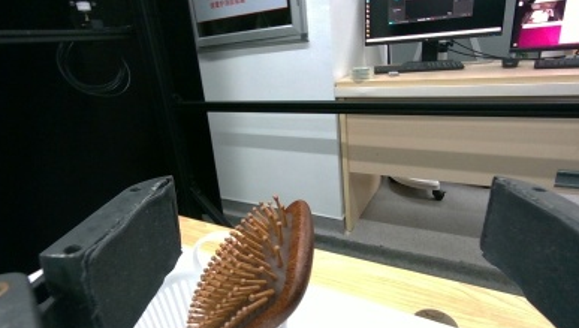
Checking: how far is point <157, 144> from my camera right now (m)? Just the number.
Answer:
1.609
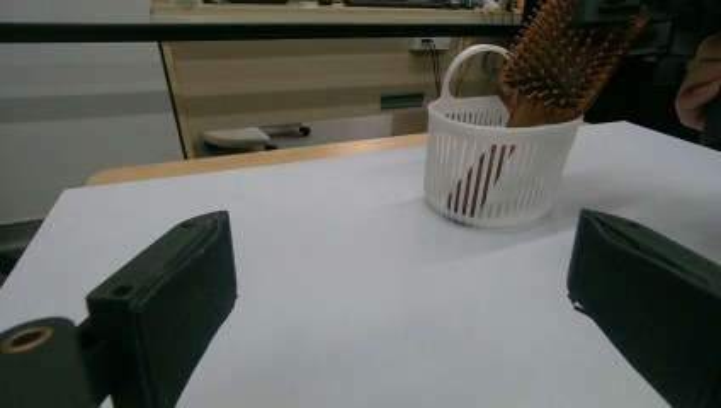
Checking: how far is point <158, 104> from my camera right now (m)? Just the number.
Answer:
1.237
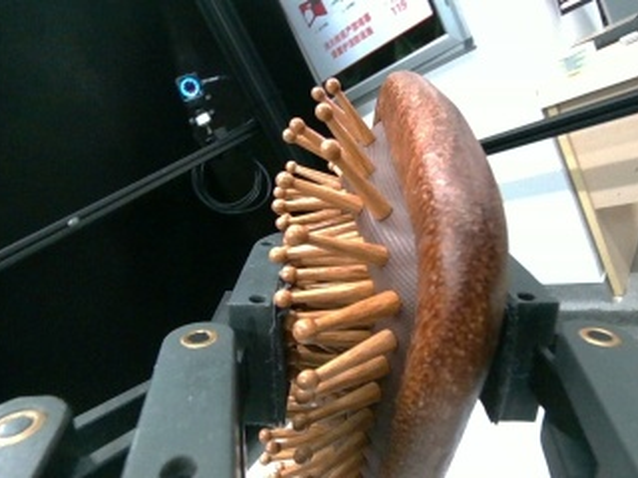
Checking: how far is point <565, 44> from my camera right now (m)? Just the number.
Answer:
1.380
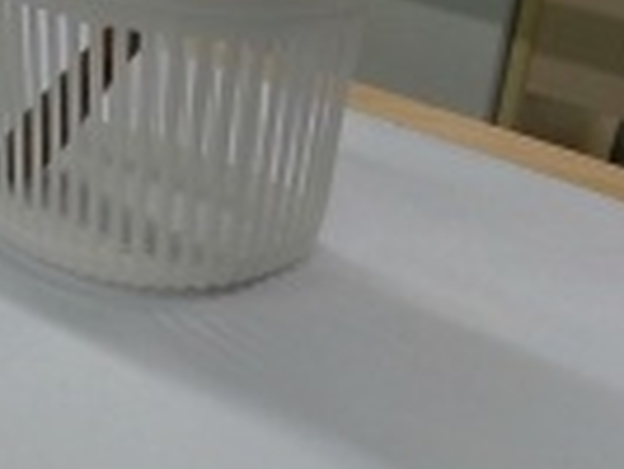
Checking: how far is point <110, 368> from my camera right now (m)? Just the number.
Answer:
0.272
